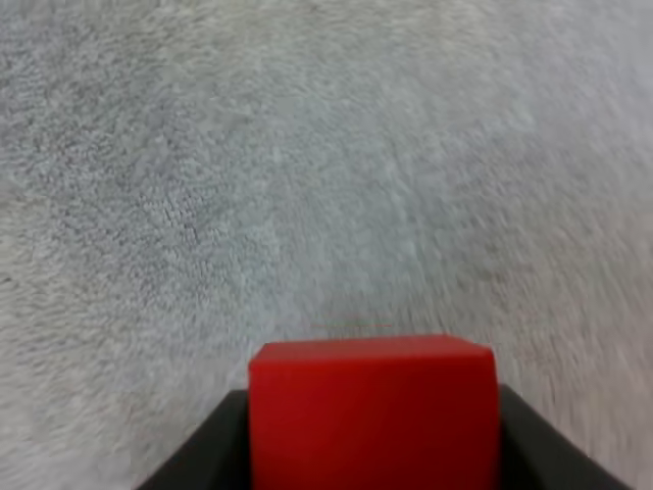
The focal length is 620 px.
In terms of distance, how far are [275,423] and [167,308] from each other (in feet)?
0.364

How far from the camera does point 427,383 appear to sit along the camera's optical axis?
9.4cm

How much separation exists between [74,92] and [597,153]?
18.0 centimetres

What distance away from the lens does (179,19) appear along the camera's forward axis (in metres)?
0.199

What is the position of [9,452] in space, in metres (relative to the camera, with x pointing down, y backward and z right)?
(0.058, -0.183, -0.095)

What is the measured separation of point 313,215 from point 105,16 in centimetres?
8.9

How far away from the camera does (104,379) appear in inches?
7.44

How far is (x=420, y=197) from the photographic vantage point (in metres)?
0.214

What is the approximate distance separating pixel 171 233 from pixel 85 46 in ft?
0.206

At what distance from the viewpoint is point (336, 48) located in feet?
0.690

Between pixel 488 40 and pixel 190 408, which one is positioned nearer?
pixel 190 408

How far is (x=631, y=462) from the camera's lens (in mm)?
224

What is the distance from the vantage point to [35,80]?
18.9cm

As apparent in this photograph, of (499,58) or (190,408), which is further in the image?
(499,58)

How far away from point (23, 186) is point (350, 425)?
0.142m

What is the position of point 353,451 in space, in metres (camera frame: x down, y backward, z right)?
(0.029, -0.091, 0.003)

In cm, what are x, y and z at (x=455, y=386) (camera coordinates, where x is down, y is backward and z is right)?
(2.0, -9.4, 1.8)

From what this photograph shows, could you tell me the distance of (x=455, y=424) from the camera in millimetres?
94

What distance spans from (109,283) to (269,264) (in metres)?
0.049

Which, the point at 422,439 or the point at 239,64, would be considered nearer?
the point at 422,439

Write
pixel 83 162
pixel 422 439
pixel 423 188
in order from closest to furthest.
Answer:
pixel 422 439, pixel 83 162, pixel 423 188

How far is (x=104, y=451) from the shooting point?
0.188 metres

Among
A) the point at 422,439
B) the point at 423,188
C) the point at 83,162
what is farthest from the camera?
the point at 423,188
